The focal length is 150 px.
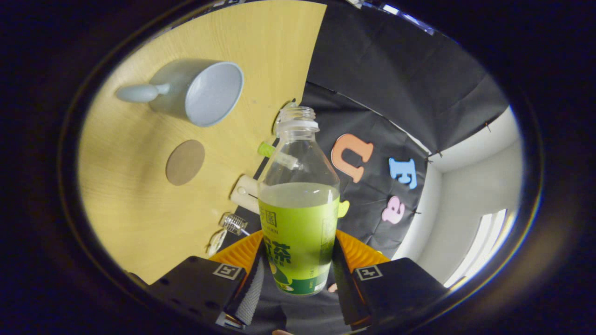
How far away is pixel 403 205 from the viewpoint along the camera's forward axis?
1002 mm

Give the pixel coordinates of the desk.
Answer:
(130,195)

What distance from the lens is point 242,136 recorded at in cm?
51.1

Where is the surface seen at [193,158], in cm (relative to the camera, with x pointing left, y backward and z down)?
(27.0, -30.0, -3.5)

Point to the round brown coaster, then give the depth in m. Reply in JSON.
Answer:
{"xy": [185, 162], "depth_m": 0.276}

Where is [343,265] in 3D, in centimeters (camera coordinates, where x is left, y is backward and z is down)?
(-2.7, -7.6, 7.1)

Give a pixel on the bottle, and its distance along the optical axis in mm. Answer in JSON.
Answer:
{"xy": [298, 200], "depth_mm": 88}

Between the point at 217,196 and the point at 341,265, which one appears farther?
the point at 217,196

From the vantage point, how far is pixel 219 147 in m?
0.40

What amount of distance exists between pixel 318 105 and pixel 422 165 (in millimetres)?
1157

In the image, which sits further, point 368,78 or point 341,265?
point 368,78

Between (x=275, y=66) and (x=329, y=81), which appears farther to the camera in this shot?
(x=329, y=81)

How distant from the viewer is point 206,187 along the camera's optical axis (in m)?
0.43

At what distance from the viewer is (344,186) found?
92.9 cm

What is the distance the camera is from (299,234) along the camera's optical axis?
0.288ft

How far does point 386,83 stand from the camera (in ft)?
2.46

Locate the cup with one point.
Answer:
[198, 93]

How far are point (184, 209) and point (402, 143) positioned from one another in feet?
4.96

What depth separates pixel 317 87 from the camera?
1.00 metres

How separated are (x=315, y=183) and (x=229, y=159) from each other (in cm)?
49.8
